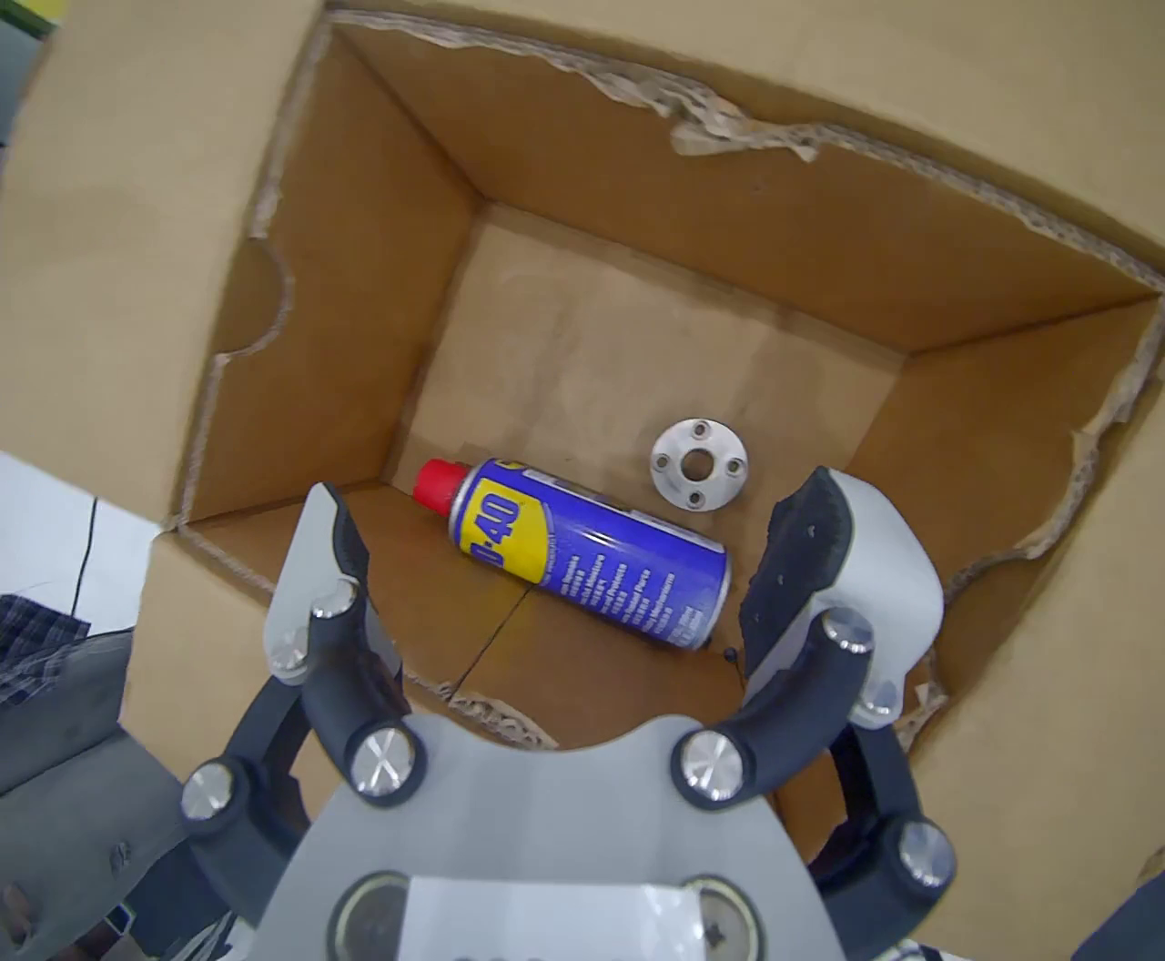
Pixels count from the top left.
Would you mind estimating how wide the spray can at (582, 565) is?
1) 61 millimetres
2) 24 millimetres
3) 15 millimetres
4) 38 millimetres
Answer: 1
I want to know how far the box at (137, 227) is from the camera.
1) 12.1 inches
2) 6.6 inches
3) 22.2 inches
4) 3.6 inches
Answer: 2
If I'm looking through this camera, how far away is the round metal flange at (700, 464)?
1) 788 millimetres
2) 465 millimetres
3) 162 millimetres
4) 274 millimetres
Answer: 4
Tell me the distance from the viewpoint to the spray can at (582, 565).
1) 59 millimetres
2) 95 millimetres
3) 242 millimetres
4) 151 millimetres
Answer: 3
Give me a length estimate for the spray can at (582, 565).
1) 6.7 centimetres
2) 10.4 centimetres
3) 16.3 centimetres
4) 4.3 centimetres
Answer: 3
